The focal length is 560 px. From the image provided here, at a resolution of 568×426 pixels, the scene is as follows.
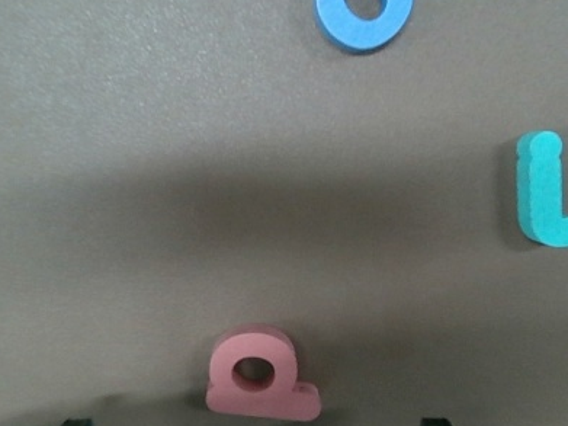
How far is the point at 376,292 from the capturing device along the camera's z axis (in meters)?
0.16

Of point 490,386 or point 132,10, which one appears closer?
point 132,10

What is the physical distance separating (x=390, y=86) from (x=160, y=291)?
8.5 cm

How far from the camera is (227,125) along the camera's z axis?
0.15 m

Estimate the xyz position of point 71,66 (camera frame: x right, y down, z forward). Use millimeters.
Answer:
(-55, -38, 146)

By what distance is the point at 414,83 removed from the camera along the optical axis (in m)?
0.15

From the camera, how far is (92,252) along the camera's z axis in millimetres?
154

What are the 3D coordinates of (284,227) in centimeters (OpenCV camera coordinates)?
(0.0, 0.4, 15.7)

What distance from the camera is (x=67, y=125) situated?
148 mm

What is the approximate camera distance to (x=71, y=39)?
14.5cm

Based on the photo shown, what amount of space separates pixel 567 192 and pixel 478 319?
45 millimetres

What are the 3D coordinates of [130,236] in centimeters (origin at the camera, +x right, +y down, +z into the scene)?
(-4.2, 0.6, 15.4)

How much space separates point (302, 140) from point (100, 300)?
0.07 m

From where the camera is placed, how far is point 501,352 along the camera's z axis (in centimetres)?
16.8

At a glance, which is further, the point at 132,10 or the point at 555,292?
the point at 555,292

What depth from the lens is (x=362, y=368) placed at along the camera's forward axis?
165mm

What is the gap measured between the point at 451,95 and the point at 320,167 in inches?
1.63

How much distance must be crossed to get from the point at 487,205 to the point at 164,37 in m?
0.10

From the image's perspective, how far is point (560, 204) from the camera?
0.504 ft

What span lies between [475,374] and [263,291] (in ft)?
0.23
